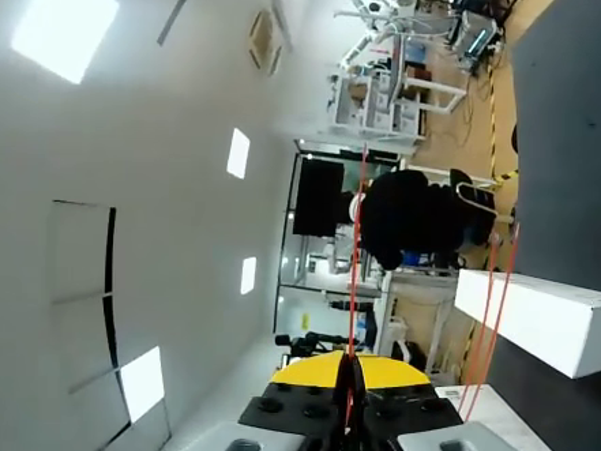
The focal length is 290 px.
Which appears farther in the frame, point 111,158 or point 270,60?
point 270,60

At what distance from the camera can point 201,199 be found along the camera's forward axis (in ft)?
9.86

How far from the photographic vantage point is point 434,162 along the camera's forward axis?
11.284 ft

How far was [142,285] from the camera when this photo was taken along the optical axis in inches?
83.96

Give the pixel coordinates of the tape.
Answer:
(352, 266)

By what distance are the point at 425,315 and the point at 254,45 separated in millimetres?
4106

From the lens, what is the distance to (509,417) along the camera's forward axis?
0.27m

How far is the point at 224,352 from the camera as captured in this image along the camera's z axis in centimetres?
398.1

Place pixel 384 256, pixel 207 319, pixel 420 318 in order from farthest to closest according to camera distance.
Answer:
pixel 207 319 > pixel 420 318 > pixel 384 256

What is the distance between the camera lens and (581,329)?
127mm

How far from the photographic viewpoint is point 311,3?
453.6 centimetres

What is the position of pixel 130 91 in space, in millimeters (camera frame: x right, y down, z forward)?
(-1239, -913, 1602)

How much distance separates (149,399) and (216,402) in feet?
4.55

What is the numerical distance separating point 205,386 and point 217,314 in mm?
1041

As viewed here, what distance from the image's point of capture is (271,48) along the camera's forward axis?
3886mm

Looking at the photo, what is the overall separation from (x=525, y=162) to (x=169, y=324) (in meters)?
3.00

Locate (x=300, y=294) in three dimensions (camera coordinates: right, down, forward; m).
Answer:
(-0.023, 1.515, 6.186)

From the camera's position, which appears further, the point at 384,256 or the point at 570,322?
the point at 384,256
